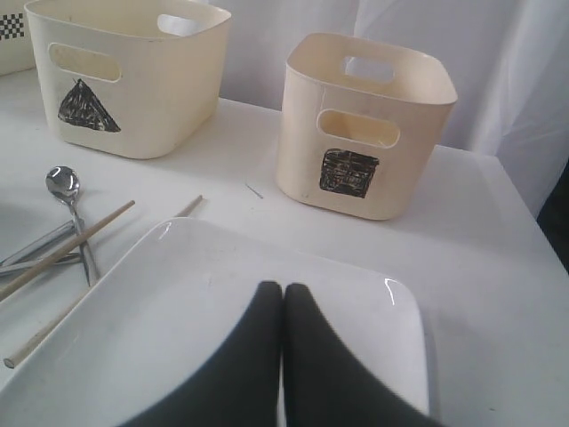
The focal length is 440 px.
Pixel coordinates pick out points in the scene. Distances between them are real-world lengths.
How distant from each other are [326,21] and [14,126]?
1.584 feet

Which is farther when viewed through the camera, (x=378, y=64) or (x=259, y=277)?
(x=378, y=64)

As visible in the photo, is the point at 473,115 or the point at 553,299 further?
the point at 473,115

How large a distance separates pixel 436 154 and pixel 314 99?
334 millimetres

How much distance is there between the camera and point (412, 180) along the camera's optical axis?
449mm

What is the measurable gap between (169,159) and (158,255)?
200mm

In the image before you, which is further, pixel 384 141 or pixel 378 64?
pixel 378 64

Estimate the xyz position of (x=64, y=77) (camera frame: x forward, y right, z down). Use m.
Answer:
(0.475, -0.235, -0.126)

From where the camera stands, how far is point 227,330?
322 mm

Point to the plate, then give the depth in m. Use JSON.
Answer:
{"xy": [179, 303], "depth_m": 0.338}

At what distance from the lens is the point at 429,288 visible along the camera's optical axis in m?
0.402

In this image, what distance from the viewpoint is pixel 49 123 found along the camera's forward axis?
52.3 cm

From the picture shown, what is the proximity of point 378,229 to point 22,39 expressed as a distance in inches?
22.05

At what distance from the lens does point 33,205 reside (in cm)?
42.4

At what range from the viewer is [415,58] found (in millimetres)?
588

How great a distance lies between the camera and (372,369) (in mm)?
311

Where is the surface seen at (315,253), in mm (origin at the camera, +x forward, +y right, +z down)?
(423, 31, 56)

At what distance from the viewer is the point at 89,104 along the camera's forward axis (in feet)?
1.600
